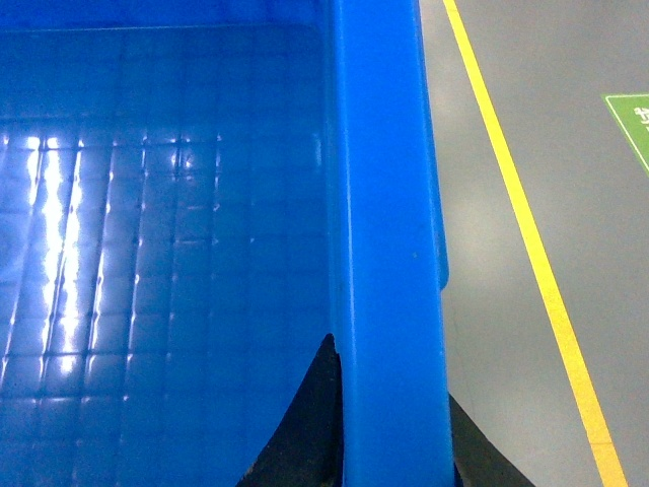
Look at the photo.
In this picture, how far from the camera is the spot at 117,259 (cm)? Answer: 23.2 centimetres
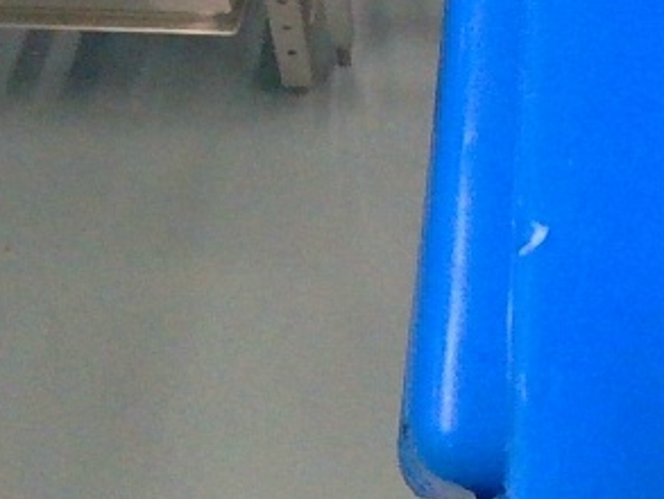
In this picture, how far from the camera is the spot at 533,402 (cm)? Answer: 6.2 centimetres
